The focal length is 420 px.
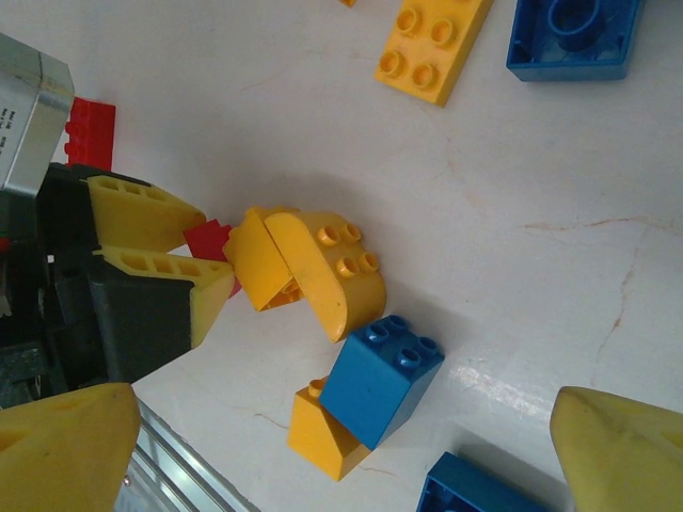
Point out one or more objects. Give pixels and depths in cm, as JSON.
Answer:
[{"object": "blue lego", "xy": [379, 373], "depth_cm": 16.1}, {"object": "flat yellow plate", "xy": [432, 44], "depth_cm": 15.8}, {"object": "yellow slope lego", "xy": [326, 437], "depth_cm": 18.2}]

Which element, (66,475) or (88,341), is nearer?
(66,475)

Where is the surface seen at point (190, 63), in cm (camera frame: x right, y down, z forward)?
(-9.3, -12.0, 26.0)

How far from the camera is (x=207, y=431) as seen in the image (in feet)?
0.954

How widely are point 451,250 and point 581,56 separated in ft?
0.260

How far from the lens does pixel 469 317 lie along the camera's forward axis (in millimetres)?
171

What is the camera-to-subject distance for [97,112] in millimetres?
310

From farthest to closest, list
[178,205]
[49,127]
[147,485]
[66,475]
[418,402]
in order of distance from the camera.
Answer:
[147,485] → [178,205] → [418,402] → [49,127] → [66,475]

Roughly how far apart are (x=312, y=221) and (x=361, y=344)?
5.5cm

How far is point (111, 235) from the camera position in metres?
0.216

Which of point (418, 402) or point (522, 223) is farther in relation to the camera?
point (418, 402)

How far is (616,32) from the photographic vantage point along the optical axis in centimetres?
12.3

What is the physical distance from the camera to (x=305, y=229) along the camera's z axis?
0.175 m

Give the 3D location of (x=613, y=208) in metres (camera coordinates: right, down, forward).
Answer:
(0.090, -0.016, 0.137)

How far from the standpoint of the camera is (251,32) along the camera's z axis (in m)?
0.226

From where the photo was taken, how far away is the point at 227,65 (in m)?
0.240

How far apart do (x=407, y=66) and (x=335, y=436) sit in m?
0.156

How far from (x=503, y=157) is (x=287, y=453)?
0.199m
